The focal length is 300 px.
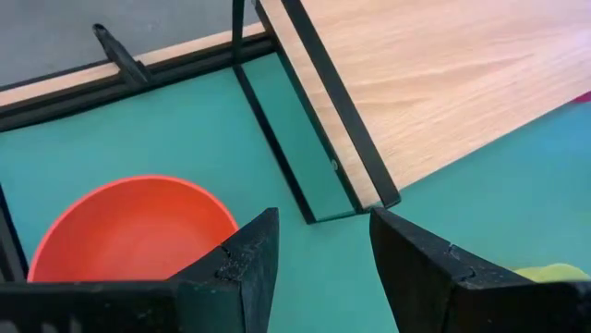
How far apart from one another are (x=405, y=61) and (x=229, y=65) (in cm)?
20.7

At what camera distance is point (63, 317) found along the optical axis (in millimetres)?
36

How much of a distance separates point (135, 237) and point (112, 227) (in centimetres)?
2.3

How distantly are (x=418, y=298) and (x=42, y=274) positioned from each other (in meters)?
0.26

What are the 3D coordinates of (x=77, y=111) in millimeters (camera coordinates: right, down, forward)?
(-227, -60, 304)

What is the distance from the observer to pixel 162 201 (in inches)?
10.58

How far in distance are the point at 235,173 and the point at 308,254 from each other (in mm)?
119

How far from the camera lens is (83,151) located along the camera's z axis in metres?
0.30

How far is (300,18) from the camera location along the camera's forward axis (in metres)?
0.17

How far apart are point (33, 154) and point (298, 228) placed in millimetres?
274

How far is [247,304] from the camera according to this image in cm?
6.3

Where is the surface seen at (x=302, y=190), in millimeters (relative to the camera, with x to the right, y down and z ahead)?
(5, 23, 341)

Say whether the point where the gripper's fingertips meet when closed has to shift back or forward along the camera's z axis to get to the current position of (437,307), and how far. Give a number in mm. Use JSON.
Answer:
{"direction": "back", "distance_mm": 45}

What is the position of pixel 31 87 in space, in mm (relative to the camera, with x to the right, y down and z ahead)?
(-265, -82, 294)

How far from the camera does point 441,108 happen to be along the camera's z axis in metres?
0.22

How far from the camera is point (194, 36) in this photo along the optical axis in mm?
364

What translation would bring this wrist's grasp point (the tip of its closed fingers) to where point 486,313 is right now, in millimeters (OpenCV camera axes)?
(22, 5, -59)

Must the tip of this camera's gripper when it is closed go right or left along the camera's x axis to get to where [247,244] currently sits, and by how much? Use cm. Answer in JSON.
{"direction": "left", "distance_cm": 2.3}

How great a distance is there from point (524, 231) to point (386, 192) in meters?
0.35

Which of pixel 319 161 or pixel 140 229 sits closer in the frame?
pixel 140 229

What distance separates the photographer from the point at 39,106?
0.957 ft

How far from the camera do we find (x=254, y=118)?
0.34m

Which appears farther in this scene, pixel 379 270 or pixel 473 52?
pixel 473 52

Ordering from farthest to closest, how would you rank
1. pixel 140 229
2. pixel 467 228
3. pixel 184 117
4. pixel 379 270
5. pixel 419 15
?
pixel 467 228 → pixel 184 117 → pixel 140 229 → pixel 419 15 → pixel 379 270

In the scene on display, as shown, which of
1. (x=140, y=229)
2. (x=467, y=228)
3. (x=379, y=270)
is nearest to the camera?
(x=379, y=270)

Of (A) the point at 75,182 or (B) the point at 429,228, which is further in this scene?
(B) the point at 429,228

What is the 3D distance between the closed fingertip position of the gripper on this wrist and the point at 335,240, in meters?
0.24
